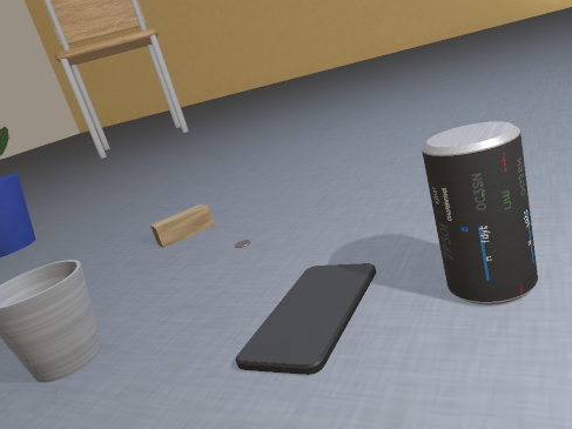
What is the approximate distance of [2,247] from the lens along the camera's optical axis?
0.920 metres

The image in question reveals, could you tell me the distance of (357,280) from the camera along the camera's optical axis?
426 mm

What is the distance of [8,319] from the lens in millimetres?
395

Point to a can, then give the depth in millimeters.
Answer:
(482,212), 323 millimeters

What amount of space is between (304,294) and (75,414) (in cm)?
20.2

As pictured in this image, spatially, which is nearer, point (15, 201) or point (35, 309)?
point (35, 309)

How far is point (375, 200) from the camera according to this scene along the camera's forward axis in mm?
639

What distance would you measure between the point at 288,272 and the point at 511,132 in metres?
0.263

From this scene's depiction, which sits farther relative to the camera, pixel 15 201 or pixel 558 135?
pixel 15 201

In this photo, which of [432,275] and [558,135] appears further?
[558,135]

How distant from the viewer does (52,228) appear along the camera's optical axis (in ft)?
3.424

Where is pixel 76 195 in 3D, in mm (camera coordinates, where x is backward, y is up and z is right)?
(-1375, 52, -583)

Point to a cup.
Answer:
(45,320)

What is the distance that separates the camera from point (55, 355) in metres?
0.418

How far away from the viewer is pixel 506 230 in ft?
1.071

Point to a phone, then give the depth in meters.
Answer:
(308, 321), 0.385 meters

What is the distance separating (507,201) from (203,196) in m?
0.684

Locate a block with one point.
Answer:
(182, 225)

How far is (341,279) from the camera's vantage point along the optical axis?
1.435 feet

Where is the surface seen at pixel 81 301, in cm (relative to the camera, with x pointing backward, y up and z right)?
(-43.1, -7.7, -17.9)

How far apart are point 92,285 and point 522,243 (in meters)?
0.519
